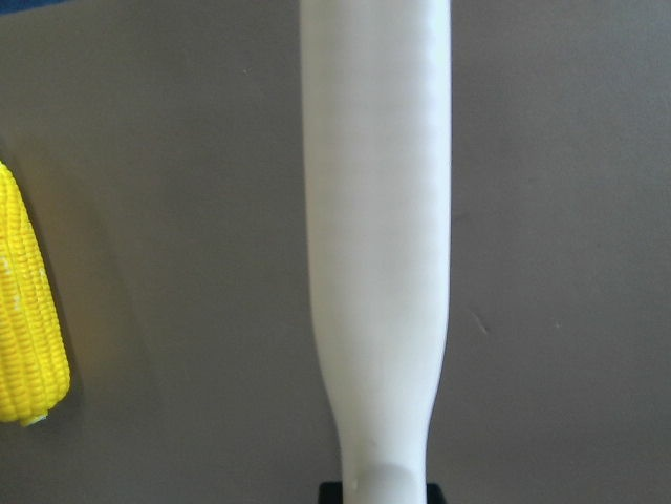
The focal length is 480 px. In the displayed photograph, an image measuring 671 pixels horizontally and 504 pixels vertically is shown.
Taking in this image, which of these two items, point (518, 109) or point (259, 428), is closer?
point (518, 109)

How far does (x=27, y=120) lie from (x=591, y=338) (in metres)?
0.38

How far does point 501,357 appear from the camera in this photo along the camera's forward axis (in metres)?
0.31

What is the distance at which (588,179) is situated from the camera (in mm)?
287

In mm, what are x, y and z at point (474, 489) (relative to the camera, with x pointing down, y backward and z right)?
(158, -320, 91)

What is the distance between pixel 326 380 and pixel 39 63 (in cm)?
30.4

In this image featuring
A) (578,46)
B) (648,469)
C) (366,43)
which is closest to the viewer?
(366,43)

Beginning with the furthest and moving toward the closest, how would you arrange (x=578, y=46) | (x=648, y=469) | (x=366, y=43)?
1. (x=648, y=469)
2. (x=578, y=46)
3. (x=366, y=43)

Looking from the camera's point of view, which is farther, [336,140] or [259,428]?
[259,428]

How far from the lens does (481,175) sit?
0.29 metres

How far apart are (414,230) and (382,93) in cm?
3.1

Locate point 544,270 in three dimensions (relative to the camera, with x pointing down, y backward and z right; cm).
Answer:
(1.2, -29.7, 12.7)

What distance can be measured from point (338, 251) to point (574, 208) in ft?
0.76

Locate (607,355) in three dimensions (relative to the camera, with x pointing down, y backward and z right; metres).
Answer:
(0.065, -0.301, 0.168)

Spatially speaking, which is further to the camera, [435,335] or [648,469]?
[648,469]

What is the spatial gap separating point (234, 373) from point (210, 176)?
0.13 m

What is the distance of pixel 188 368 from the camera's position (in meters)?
0.33

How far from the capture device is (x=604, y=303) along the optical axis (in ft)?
0.97

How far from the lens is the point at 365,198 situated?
107mm

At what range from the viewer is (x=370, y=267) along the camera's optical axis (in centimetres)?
10.7

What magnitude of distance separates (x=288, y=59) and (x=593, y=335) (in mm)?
252

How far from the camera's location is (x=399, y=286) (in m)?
0.11

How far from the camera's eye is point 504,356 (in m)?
0.31
